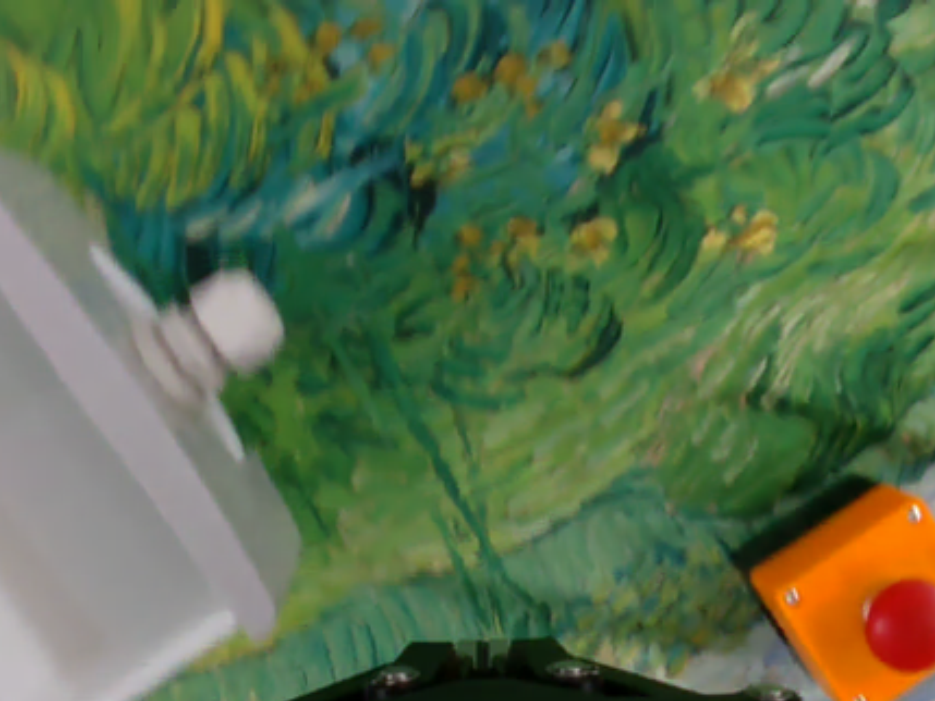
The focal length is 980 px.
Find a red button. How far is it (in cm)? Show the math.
Pixel: (909, 619)
Edge pixels: (912, 580), (912, 671)
Span in pixels = 671 - 580 = 91 px
Real span ≈ 3.9 cm
Distance = focal length * real span / span in pixels = 980 * 3.9 / 91 = 42.0 cm
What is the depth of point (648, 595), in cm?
48.4
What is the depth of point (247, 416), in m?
0.46
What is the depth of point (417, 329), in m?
0.46
